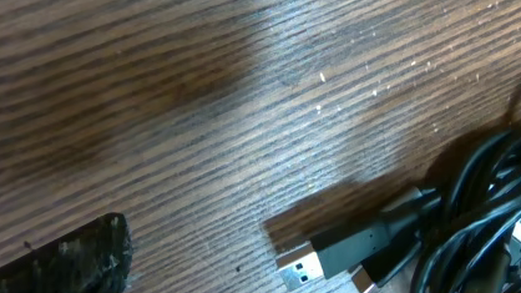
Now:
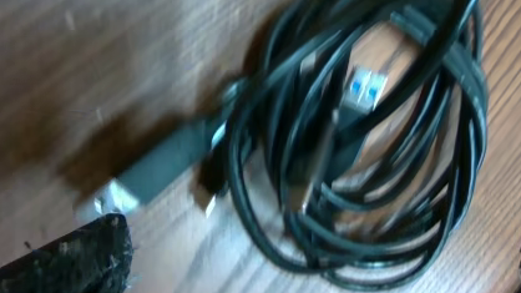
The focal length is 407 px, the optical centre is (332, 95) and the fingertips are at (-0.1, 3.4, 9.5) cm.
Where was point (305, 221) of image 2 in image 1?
out of view
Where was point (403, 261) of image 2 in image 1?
out of view
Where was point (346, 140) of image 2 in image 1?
[512, 274]
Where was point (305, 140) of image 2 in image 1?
[480, 266]
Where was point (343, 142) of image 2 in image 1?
[508, 276]
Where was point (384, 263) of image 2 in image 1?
out of view
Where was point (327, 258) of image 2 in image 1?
out of view
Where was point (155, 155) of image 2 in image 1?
[350, 241]
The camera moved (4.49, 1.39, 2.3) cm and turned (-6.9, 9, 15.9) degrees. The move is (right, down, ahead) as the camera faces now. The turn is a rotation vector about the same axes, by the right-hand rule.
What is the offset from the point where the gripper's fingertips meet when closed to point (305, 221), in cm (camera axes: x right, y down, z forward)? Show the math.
Same point in image 1: out of view, so can't triangulate
Estimated depth ≈ 13.6 cm
Right of the camera = (x - centre x) * depth / focal length = (305 - 332) * 13.6 / 407 = -0.9 cm
Down from the camera = (y - centre y) * depth / focal length = (221 - 95) * 13.6 / 407 = 4.2 cm
Offset = (right, down, depth) - fingertips = (-0.9, 4.2, 13.6) - (-0.1, 3.4, 9.5) = (-0.8, 0.8, 4.1) cm
Between the fingers? no
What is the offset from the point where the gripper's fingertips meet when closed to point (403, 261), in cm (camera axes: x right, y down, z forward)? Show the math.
Same point in image 1: out of view, so can't triangulate
Estimated depth ≈ 17.8 cm
Right of the camera = (x - centre x) * depth / focal length = (403 - 332) * 17.8 / 407 = 3.1 cm
Down from the camera = (y - centre y) * depth / focal length = (261 - 95) * 17.8 / 407 = 7.3 cm
Offset = (right, down, depth) - fingertips = (3.1, 7.3, 17.8) - (-0.1, 3.4, 9.5) = (3.2, 3.9, 8.3) cm
Between the fingers? no
